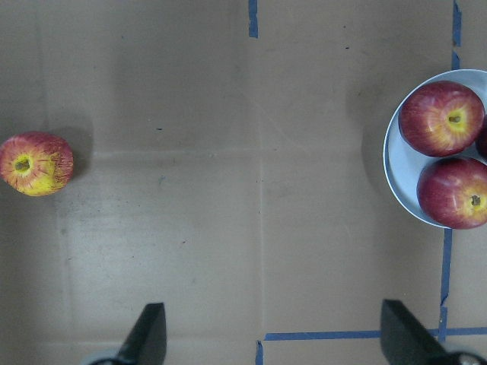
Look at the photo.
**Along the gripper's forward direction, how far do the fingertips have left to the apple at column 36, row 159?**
Approx. 20.9 cm

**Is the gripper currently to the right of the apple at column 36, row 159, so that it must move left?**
Yes

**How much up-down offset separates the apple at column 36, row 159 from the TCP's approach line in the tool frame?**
Up 5.9 cm

